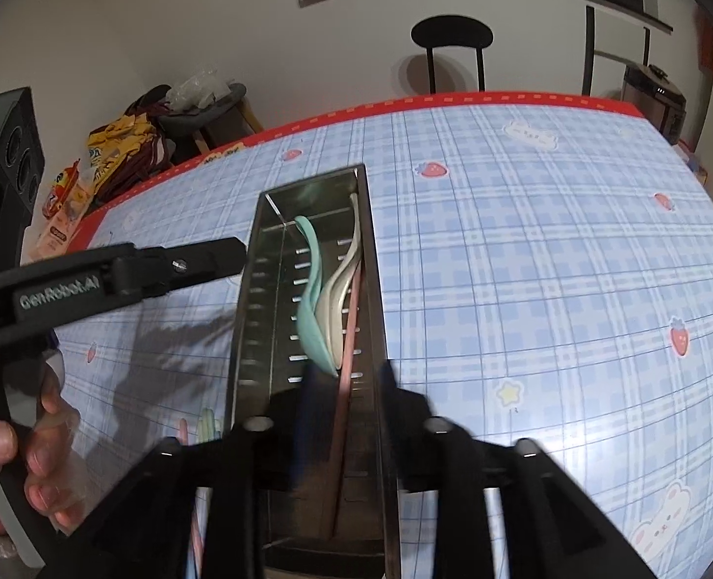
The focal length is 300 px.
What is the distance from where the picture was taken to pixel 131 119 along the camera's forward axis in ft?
2.20

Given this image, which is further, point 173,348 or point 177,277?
point 173,348

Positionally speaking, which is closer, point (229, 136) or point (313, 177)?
point (313, 177)

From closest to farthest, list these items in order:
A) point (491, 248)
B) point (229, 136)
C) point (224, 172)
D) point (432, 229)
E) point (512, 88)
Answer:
point (491, 248) → point (432, 229) → point (224, 172) → point (512, 88) → point (229, 136)

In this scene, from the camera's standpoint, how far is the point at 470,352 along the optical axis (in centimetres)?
17.6

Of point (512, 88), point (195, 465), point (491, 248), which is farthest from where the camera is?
point (512, 88)

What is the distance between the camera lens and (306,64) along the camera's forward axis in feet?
2.83

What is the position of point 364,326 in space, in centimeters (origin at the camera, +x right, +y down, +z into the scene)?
(0.5, 2.5, 20.1)

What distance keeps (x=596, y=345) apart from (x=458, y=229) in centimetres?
13.7

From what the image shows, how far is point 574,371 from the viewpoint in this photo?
0.15 m

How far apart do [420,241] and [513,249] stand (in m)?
0.07

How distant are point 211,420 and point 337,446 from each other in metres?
0.10

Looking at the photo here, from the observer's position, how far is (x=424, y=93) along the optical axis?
3.132ft

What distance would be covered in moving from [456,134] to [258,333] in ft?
0.93

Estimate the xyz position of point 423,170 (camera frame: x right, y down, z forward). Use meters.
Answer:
(0.065, -0.115, 0.270)

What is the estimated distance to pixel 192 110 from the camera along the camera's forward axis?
75.2cm

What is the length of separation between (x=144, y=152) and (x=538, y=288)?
36.66 inches

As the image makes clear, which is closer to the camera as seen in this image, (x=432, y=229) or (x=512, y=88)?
(x=432, y=229)

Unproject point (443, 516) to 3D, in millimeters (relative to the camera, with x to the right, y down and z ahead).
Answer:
(19, 48, 48)

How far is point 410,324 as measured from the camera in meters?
0.20

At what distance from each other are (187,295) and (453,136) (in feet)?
1.07

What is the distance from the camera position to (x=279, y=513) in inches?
5.82

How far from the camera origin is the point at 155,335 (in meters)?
0.25
